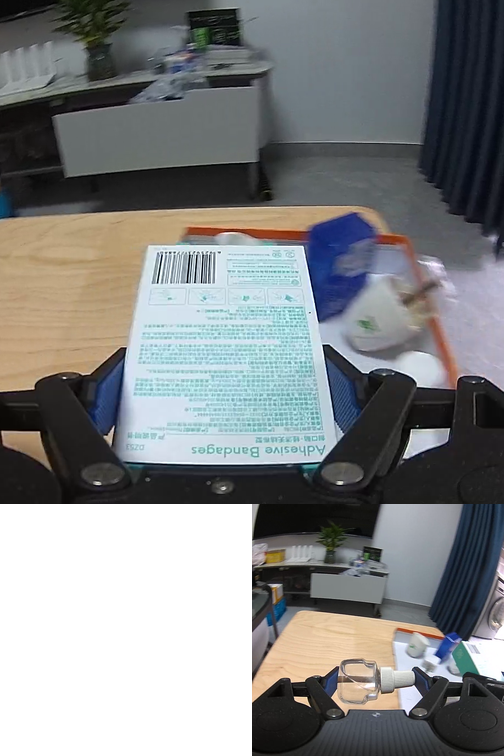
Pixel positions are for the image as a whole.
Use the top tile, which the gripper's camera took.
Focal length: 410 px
Out of the blue box near (342, 267) and pixel (77, 220), the one further from the camera is pixel (77, 220).
Looking at pixel (148, 44) and pixel (86, 343), the camera sits closer to pixel (86, 343).
Looking at pixel (158, 220) and pixel (491, 316), what sits nearer the lens is pixel (158, 220).
Between pixel (16, 299) and pixel (112, 493), the more distant from the lens is pixel (16, 299).
The distance separating pixel (148, 44) and the blue box near (342, 267) is roughly 1423 millimeters.
The estimated distance from pixel (16, 299) to pixel (112, 493) is 425 millimeters.
The estimated distance from pixel (77, 220) to pixel (491, 316) is 963 millimeters.
